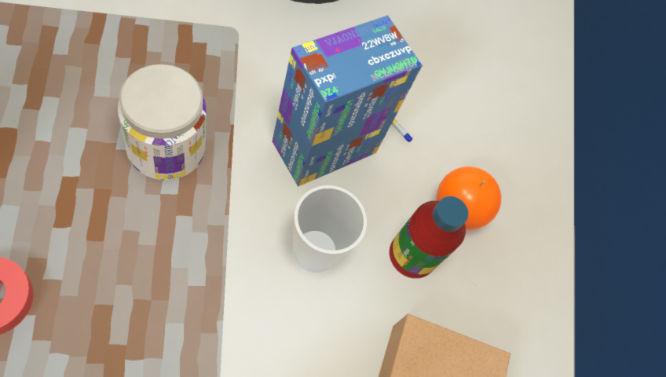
- What's the range from the camera to the cup near (327, 227)? In cm, please. Reply in plain English.
- The depth is 65.4 cm.
- Between the jar near (162, 121) and point (407, 126), which is nearer the lens? Reply in plain English.
- Pretty sure it's the jar near (162, 121).
- The box near (342, 97) is how far from the camera? In cm, please. Reply in plain English.
- It's about 54.5 cm away.
- How far apart are point (448, 206) and the cup near (327, 227) in real space, point to point? In cm, please. Reply in plain English.
- Roughly 14.0 cm in a straight line.
- Camera distance of the bottle near (429, 236)? In cm, please. Reply in plain English.
- It's about 58.7 cm away.
- Could you estimate how far point (448, 206) is from the camera? In cm, please. Reply in plain English.
- The depth is 57.3 cm.
- Where along the depth axis is point (419, 102), counting from the camera? In cm, please. Reply in plain English.
- Point (419, 102) sits about 76.7 cm away.
